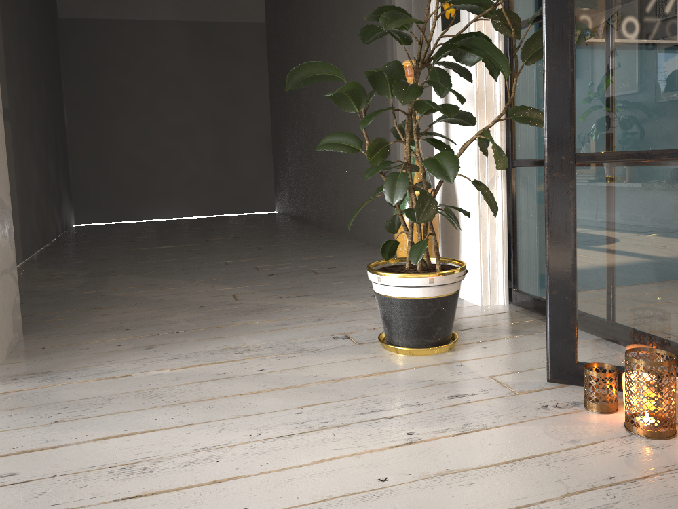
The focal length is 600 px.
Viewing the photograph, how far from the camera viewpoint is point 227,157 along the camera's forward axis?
8213 millimetres

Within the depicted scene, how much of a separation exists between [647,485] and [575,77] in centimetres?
102

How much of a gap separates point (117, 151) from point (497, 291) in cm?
639

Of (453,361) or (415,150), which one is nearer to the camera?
(453,361)

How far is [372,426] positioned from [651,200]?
943 millimetres

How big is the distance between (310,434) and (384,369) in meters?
0.50

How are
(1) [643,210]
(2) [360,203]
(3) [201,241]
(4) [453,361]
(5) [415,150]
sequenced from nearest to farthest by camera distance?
1. (1) [643,210]
2. (4) [453,361]
3. (5) [415,150]
4. (2) [360,203]
5. (3) [201,241]

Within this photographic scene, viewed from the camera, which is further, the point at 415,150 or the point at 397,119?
the point at 397,119

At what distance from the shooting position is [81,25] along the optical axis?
745cm

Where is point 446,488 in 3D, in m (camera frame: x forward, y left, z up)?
(1.27, -0.22, -0.48)

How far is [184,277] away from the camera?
3759 millimetres

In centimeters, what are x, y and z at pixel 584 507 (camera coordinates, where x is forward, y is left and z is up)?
(119, -47, -48)

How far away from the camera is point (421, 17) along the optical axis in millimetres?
3839

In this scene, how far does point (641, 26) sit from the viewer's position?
5.01 ft

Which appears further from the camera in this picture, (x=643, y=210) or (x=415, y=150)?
(x=415, y=150)

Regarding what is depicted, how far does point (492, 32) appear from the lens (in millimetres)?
2569

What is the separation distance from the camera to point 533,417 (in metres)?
1.58

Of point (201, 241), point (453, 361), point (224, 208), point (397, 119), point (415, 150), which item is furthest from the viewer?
point (224, 208)

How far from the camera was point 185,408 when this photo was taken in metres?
1.73

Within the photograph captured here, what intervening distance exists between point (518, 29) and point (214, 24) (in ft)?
21.7

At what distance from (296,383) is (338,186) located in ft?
12.3

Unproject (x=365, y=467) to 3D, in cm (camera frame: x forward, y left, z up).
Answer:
(137, -6, -47)

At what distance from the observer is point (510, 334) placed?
7.51ft
